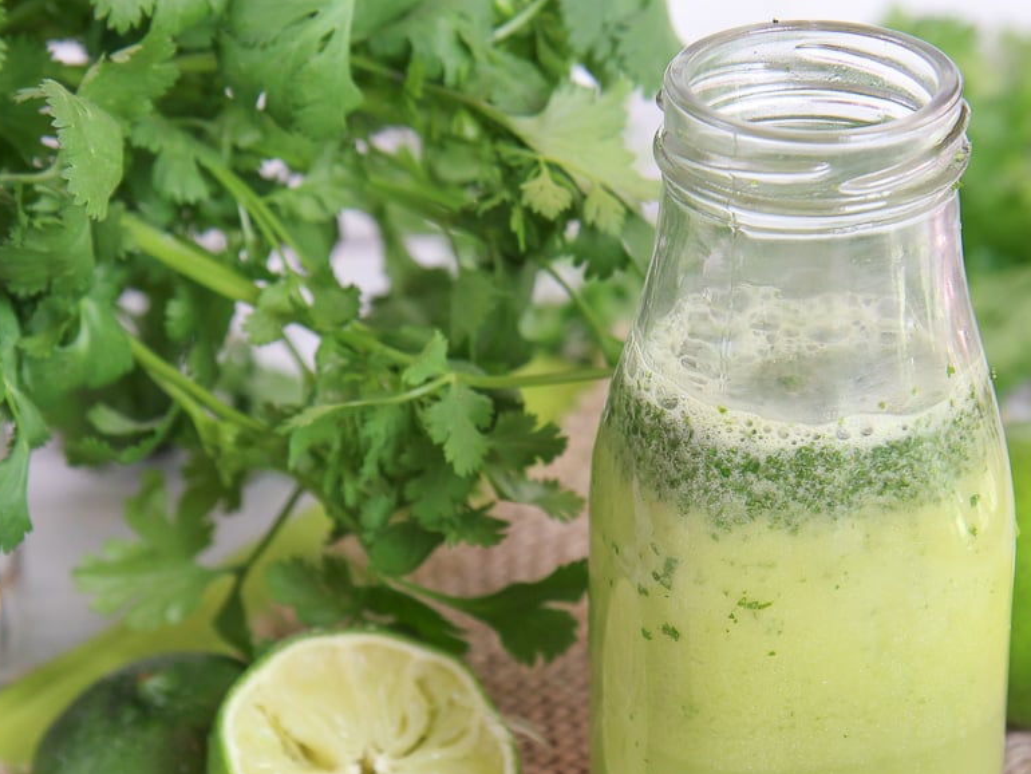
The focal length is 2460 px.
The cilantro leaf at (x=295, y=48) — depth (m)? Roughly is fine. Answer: 0.37 metres.
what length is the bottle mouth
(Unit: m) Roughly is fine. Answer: 0.04 metres.
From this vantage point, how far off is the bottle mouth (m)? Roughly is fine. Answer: 0.36 metres.
